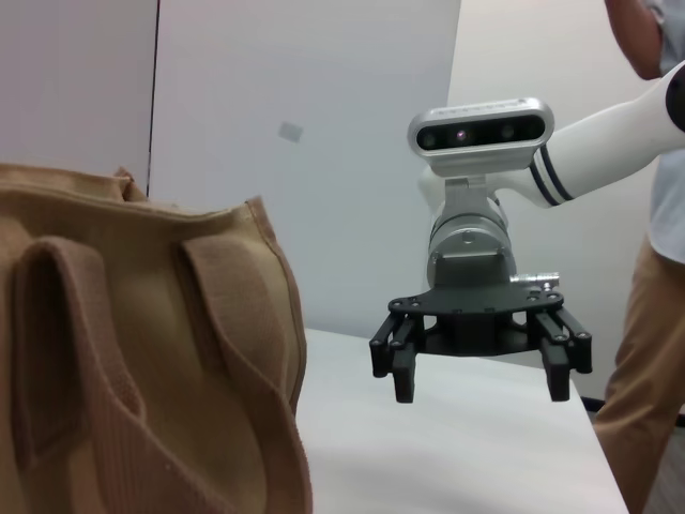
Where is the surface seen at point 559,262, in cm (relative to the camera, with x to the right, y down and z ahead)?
(76.5, 1.0, 224.2)

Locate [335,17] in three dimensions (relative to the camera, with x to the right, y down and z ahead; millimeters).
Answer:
(0, -301, 815)

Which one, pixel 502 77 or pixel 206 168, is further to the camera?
pixel 502 77

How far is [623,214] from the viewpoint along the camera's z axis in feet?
7.149

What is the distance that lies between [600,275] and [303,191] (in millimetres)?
1654

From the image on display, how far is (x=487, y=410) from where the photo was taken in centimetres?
69.6

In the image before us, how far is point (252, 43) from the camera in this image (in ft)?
2.728

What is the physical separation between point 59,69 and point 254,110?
9.46 inches

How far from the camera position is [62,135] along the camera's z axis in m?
0.734

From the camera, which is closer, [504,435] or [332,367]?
[504,435]

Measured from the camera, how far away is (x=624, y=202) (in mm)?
2172

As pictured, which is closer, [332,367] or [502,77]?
[332,367]

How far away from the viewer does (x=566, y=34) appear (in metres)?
1.915

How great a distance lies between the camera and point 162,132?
87.3cm

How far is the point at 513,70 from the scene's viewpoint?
76.57 inches

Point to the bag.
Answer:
[128, 353]

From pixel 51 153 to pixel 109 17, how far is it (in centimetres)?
17.9

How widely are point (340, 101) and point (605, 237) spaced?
64.26 inches
